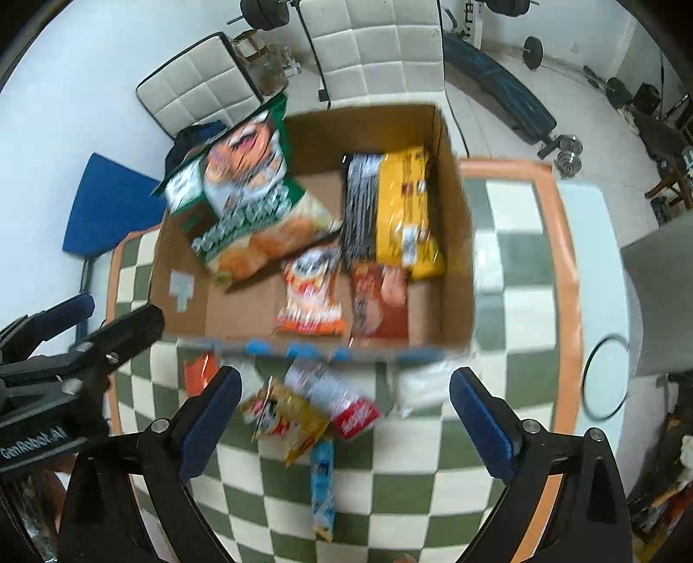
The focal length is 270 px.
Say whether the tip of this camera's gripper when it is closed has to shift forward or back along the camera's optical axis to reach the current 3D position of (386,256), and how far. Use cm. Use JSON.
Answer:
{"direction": "forward", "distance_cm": 14.4}

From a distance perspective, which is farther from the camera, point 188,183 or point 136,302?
point 136,302

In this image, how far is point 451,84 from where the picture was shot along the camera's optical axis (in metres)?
1.136

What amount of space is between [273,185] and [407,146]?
17.2cm

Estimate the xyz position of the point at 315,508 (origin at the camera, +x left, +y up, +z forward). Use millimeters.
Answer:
(38, -281, 266)

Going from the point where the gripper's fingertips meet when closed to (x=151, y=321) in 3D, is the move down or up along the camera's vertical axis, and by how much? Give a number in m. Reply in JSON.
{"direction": "up", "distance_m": 0.024}

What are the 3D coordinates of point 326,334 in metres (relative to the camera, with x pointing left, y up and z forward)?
(0.020, -0.045, 0.300)

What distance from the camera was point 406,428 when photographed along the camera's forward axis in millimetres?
283

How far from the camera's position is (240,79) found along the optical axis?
607mm

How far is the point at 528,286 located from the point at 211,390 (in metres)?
0.338

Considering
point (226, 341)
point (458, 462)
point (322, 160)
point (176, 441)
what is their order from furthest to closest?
point (322, 160) → point (458, 462) → point (226, 341) → point (176, 441)

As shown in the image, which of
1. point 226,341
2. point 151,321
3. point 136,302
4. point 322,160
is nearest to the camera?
point 151,321

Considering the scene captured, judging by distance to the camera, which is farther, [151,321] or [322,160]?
[322,160]

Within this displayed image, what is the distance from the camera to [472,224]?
0.190 metres

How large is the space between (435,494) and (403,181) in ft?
1.261

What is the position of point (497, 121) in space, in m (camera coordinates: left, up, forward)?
(-0.825, 0.934, 1.042)

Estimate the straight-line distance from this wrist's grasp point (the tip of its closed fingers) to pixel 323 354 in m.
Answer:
0.071

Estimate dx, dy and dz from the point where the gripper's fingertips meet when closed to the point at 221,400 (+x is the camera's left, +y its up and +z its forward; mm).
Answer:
(50, -6, -37)

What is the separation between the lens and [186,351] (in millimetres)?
366

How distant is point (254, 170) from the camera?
0.740 feet

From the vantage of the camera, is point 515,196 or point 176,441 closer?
point 176,441

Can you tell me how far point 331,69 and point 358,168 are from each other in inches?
25.23

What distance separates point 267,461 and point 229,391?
11.50 inches

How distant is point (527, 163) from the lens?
0.290 meters

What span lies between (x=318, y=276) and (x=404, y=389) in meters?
0.152

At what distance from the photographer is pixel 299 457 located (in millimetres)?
276

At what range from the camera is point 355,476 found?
0.933ft
